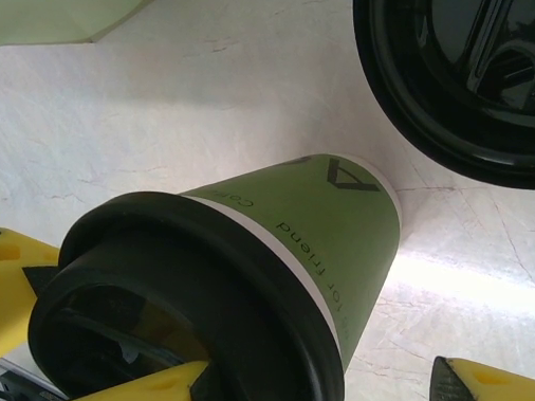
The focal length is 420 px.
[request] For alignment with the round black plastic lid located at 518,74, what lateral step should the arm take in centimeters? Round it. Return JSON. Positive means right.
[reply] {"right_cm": 5}
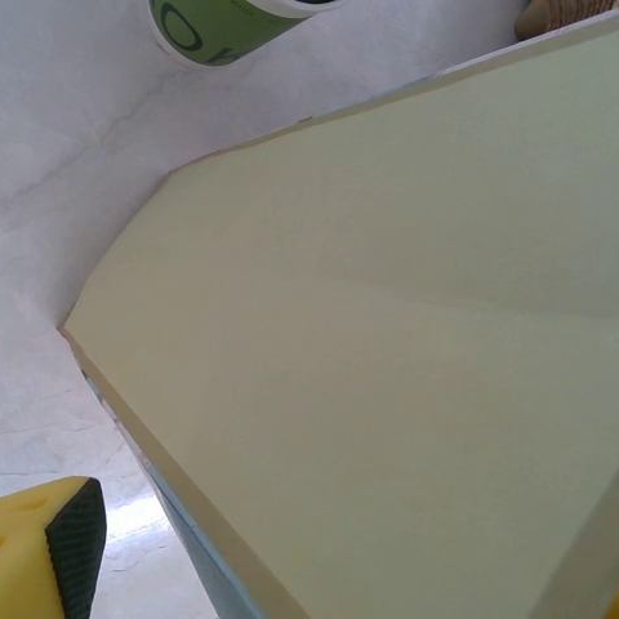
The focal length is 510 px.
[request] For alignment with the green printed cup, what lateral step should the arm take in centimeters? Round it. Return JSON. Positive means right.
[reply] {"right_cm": -2}
